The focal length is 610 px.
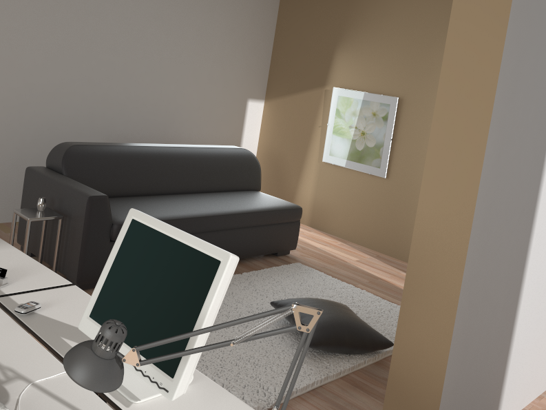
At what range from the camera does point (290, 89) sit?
6.88 meters

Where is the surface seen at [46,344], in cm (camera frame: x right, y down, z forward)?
(-69, 42, 191)

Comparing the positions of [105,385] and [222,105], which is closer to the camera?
[105,385]

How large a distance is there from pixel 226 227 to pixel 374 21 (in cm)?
276

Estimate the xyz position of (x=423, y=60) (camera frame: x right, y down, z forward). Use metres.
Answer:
(1.46, -1.38, 5.72)

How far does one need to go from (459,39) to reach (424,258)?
94 cm

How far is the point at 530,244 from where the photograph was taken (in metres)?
3.06

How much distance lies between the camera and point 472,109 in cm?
245

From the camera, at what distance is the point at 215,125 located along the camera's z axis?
22.0ft

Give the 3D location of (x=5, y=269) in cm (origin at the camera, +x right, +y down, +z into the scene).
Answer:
(-98, 23, 227)

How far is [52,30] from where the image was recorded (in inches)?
199

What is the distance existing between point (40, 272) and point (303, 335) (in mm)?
1521

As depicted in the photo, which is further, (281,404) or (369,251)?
(369,251)

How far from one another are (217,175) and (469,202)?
329 centimetres

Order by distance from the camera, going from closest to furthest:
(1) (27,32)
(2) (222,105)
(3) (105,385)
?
(3) (105,385), (1) (27,32), (2) (222,105)

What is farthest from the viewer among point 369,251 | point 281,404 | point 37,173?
point 369,251

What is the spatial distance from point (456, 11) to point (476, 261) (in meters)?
1.05

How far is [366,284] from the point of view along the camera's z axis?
5184 mm

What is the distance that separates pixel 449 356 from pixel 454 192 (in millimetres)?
675

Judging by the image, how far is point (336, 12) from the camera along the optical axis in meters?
6.37

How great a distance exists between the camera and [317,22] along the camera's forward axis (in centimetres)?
655

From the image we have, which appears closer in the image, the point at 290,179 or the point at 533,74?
the point at 533,74

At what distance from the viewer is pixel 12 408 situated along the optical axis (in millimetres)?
1571
